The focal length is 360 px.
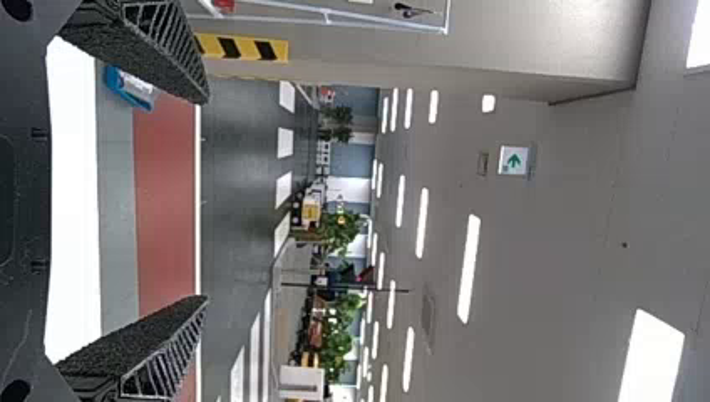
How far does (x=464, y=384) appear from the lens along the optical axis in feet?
13.44

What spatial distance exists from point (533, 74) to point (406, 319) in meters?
6.18

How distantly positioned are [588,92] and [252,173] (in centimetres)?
379.2

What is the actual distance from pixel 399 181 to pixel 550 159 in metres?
6.39

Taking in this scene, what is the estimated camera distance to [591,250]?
222.6cm

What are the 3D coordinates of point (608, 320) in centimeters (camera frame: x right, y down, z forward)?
(144.7, 69.3, 204.9)

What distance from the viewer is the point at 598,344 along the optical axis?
6.941ft

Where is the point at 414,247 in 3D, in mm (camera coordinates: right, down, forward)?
(1144, 920, 7018)

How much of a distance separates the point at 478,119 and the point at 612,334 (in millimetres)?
2780

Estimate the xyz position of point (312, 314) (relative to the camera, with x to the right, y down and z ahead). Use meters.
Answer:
(-1.545, 4.130, 13.057)

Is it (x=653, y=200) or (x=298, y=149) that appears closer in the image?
(x=653, y=200)

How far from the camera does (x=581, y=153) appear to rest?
7.788 ft

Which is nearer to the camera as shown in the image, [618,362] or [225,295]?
[618,362]

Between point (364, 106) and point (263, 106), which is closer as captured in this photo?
point (263, 106)

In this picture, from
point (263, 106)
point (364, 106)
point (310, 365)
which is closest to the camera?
point (263, 106)

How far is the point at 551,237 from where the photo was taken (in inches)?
104.39

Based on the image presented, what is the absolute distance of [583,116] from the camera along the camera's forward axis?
2.37 meters

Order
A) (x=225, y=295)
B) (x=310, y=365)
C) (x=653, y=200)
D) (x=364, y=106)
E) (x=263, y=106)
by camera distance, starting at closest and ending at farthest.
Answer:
(x=653, y=200) < (x=225, y=295) < (x=263, y=106) < (x=310, y=365) < (x=364, y=106)

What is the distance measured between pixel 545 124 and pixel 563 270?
44.44 inches

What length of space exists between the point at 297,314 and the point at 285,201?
427.9 centimetres

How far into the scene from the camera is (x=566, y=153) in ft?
8.31

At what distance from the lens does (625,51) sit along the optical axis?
193.4 centimetres

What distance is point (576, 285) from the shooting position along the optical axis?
2332 mm
